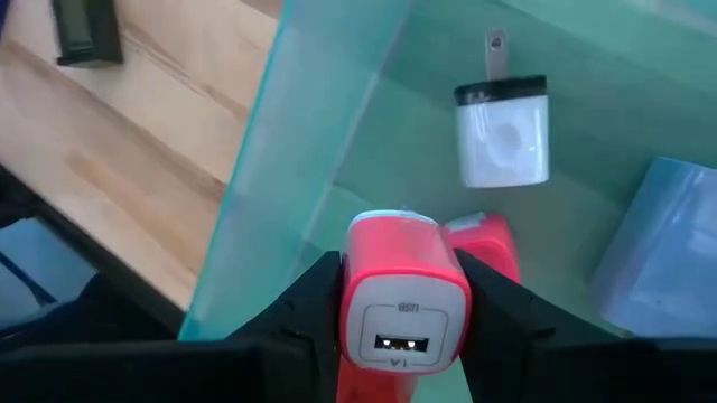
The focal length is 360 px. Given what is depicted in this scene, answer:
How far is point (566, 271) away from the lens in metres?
0.147

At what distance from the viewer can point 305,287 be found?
0.079 m

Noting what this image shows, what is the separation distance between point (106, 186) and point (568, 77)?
274 millimetres

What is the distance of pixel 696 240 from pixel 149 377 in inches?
5.50

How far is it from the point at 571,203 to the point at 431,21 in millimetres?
90

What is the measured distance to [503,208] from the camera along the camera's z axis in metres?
0.151

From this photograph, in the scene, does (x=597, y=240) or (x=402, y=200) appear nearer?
(x=597, y=240)

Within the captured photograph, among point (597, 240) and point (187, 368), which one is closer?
point (187, 368)

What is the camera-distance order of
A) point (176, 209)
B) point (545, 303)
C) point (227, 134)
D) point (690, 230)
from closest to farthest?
point (545, 303) → point (690, 230) → point (227, 134) → point (176, 209)

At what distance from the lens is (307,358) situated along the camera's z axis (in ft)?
0.194

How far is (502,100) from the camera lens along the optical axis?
113 millimetres

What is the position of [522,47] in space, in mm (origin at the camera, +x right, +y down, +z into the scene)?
(58, -57, 135)

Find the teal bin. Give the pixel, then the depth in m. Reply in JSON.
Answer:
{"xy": [304, 134], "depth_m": 0.178}

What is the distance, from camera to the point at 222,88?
0.190 m

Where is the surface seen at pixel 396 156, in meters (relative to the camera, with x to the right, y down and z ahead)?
(0.013, -0.020, 0.163)

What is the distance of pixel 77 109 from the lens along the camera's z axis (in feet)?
0.775

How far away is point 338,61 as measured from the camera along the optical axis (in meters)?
0.163

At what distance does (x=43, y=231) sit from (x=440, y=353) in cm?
31.7

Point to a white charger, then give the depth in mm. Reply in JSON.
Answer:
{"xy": [503, 130], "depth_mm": 115}
